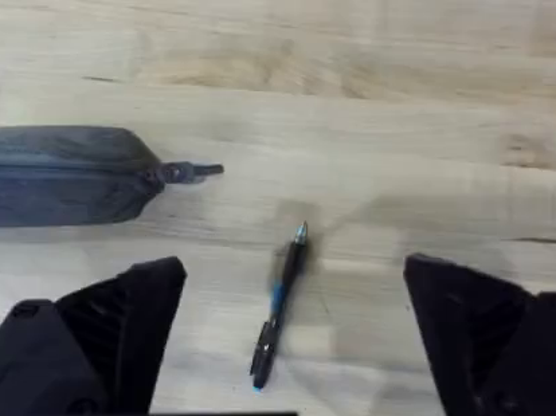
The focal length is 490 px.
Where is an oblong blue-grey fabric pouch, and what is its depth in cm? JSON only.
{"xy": [26, 175], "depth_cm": 35.4}
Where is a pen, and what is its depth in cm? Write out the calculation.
Location: (294, 262)
Edge pixels: (254, 387), (305, 223)
Span in pixels = √((305 − 254)² + (387 − 223)²) = 172 px
True span ≈ 14.4 cm
Distance = focal length × true span ÷ span in pixels = 490 × 14.4 ÷ 172 = 41.0 cm
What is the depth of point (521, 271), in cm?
40.0
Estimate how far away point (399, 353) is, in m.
0.409
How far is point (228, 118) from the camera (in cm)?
42.2
